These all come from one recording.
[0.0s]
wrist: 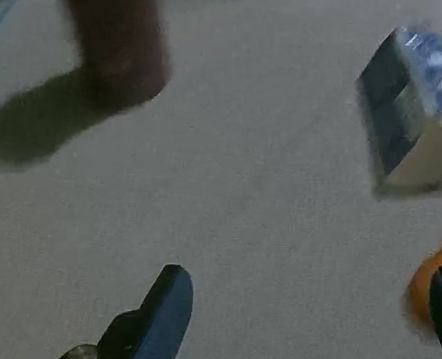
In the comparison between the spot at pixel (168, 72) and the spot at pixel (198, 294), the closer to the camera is the spot at pixel (198, 294).
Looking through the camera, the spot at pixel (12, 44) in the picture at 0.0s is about 35.0 centimetres away.
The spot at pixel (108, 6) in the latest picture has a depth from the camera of 22.7 centimetres.
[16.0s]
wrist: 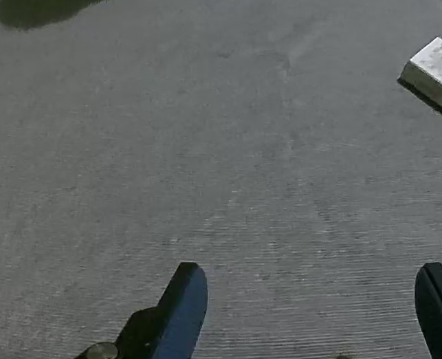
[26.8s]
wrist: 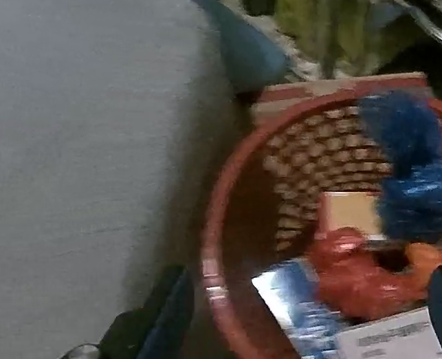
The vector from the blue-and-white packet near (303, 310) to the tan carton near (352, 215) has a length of 9.3 centimetres.
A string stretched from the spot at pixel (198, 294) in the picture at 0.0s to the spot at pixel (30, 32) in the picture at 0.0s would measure 29.8 centimetres.
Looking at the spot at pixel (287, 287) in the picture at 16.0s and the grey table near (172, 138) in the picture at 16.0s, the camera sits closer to the spot at pixel (287, 287) in the picture at 16.0s.
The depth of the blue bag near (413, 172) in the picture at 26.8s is 29.3 centimetres.
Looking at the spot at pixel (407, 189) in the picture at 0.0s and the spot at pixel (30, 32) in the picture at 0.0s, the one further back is the spot at pixel (30, 32) in the picture at 0.0s.
